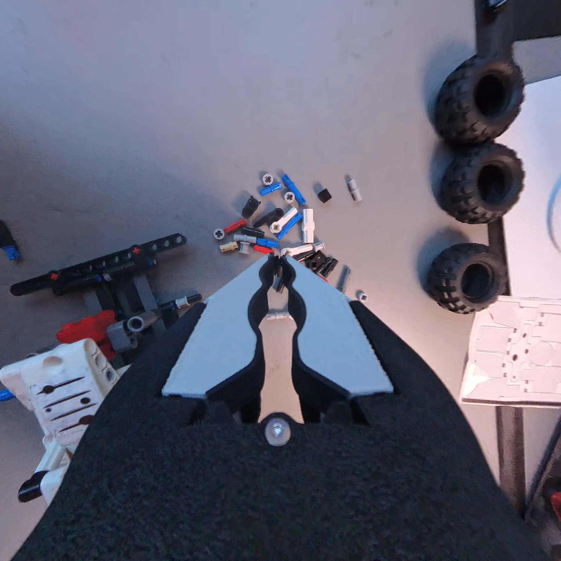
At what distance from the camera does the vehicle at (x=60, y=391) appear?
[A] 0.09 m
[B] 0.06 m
A
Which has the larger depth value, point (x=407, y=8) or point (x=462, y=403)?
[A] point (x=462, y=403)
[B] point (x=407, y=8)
A
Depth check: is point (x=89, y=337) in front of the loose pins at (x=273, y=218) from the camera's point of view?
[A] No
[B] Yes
B
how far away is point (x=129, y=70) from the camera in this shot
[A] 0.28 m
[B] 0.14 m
B
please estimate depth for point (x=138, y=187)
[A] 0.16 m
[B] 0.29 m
A
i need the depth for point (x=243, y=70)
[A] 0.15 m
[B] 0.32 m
A
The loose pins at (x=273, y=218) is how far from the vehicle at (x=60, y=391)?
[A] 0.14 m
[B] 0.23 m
A
